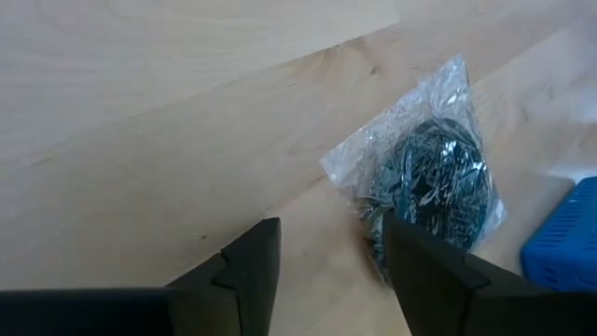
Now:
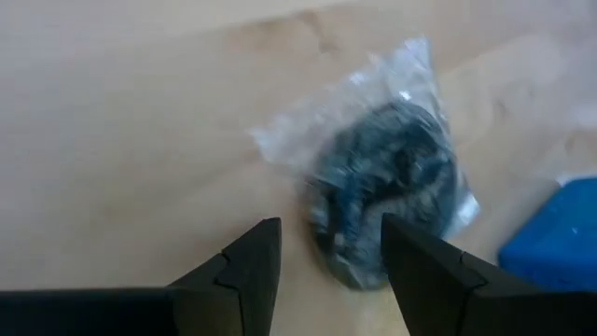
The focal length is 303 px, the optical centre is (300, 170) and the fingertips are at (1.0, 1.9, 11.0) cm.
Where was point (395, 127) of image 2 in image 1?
[435, 142]
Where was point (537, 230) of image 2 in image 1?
[556, 229]
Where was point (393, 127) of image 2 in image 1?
[432, 143]
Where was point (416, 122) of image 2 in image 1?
[452, 136]
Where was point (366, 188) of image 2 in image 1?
[408, 201]
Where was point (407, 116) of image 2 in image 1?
[445, 131]
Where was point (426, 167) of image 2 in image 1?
[461, 177]
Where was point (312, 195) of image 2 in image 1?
[366, 212]
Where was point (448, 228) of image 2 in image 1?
[479, 233]
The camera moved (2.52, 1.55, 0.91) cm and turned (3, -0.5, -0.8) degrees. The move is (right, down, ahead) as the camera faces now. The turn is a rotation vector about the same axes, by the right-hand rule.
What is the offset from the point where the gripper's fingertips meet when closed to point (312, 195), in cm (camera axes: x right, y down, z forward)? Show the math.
Same point in image 1: (366, 212)
Lens distortion: small
Without the rotation = (366, 212) rotated by (-3, 0.5, 0.8) degrees = (369, 229)
Parallax in x = 369 - 312 = 57 px
Pixels from centre = 369 - 300 = 69 px
Depth = (focal length * move right - pixels from centre * move ahead) / parallax = (303 * 2.52 - 69 * 0.91) / 57 = (763.56 - 62.79) / 57 = 700.77 / 57 = 12.3 cm
Right of the camera = (x - centre x) * depth / focal length = (312 - 300) * 12.3 / 303 = 0.5 cm
Down from the camera = (y - centre y) * depth / focal length = (195 - 170) * 12.3 / 303 = 1.0 cm
From the fingertips = (right, down, depth) - fingertips = (0.5, 1.0, 12.3) - (1.0, 1.9, 11.0) = (-0.5, -0.9, 1.3) cm
Between the fingers? no
